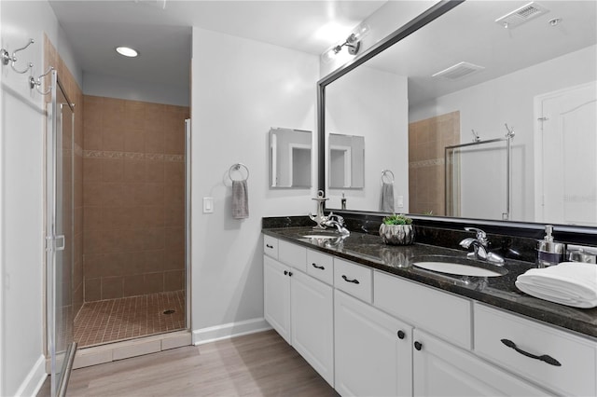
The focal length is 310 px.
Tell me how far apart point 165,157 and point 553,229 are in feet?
11.9

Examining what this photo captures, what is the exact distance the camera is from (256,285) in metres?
2.70

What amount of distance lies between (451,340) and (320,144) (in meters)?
2.12

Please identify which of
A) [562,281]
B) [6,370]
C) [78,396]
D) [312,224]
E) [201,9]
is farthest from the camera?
[312,224]

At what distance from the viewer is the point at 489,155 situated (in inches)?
63.0

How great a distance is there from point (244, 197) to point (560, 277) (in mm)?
2056

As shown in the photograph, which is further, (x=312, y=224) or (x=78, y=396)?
(x=312, y=224)

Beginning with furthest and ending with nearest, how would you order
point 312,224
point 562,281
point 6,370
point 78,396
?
point 312,224, point 78,396, point 6,370, point 562,281

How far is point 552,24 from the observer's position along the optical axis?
1.33 meters

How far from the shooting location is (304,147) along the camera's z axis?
2877 millimetres

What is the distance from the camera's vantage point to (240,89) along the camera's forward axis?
2.63 m

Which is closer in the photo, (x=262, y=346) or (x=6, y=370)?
(x=6, y=370)

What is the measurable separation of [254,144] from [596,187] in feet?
7.10

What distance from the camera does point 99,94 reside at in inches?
135

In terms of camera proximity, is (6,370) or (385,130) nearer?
(6,370)

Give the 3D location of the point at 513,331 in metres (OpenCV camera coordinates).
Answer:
(0.60, 0.37, 0.88)

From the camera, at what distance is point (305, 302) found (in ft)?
6.43

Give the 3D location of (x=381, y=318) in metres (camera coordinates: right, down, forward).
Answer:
(0.36, 0.52, 1.35)

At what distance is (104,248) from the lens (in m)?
3.44

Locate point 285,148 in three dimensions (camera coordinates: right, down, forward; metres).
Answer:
(-0.11, -0.44, 2.79)

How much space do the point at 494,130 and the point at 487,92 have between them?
21 centimetres

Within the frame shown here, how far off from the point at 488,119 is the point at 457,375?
1224 mm

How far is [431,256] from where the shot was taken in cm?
155
